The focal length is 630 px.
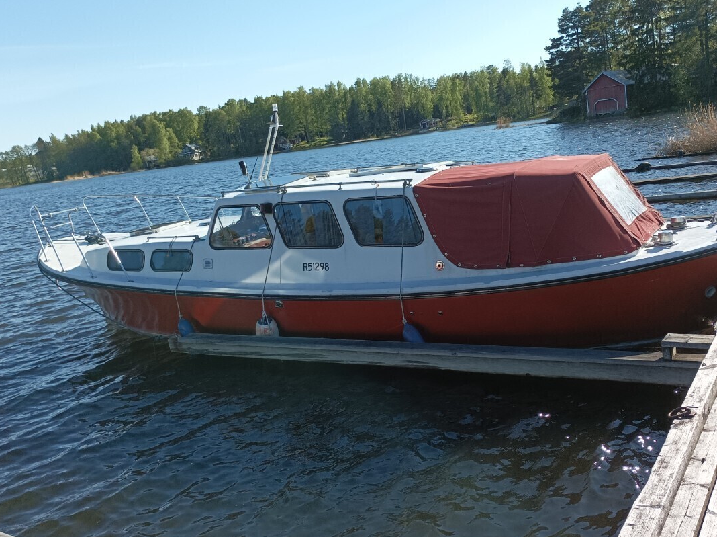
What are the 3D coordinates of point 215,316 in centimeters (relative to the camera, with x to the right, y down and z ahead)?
(-243, 82, 1095)

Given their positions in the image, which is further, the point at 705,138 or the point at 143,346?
the point at 705,138

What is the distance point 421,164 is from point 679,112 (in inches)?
2146

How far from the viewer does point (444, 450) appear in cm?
745

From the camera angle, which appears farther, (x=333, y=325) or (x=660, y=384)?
(x=333, y=325)

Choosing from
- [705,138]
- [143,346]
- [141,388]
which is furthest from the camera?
[705,138]

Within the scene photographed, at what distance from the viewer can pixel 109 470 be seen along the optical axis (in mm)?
8458

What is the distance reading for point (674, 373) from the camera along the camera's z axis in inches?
276

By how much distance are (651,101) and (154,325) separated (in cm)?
6488

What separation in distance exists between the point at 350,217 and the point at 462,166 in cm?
217

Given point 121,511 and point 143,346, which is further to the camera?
point 143,346

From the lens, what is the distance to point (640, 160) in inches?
1091

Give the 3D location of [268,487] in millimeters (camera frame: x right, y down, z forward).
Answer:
(-1045, 2576, 7400)

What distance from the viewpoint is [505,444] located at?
7.34 meters

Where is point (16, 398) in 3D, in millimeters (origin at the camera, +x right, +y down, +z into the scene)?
(-5896, 2254, 11286)

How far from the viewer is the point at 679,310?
26.1 feet

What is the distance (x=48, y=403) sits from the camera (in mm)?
10932

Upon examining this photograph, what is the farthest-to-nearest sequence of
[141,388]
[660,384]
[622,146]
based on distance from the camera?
[622,146] > [141,388] > [660,384]

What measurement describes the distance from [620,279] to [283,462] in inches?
192

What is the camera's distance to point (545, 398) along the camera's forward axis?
325 inches

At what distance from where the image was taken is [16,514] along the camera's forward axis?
7825 mm

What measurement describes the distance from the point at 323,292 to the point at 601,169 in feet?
14.8

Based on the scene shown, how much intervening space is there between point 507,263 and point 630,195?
2.37 meters
